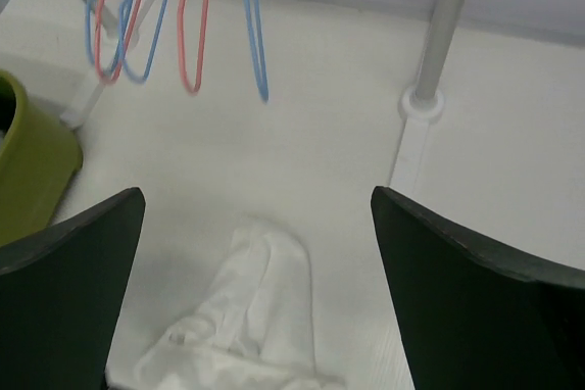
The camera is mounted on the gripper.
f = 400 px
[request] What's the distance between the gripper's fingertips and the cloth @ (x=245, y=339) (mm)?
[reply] roughly 408 mm
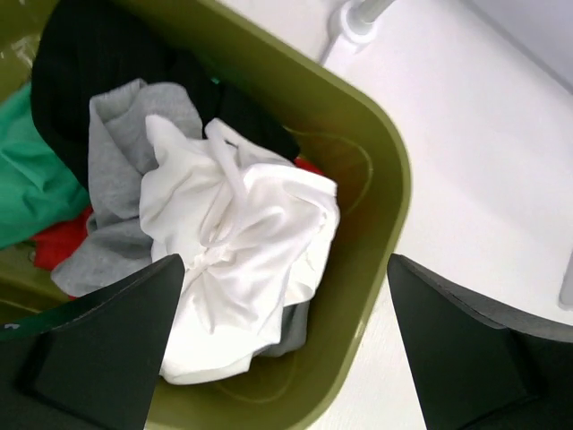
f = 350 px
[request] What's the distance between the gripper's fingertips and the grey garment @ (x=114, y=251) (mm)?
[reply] roughly 127 mm
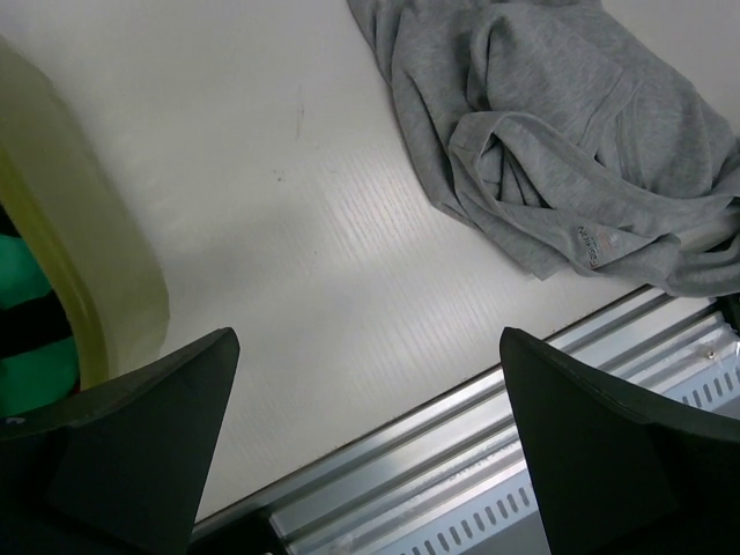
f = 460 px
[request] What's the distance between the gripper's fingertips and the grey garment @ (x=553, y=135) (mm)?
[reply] roughly 224 mm
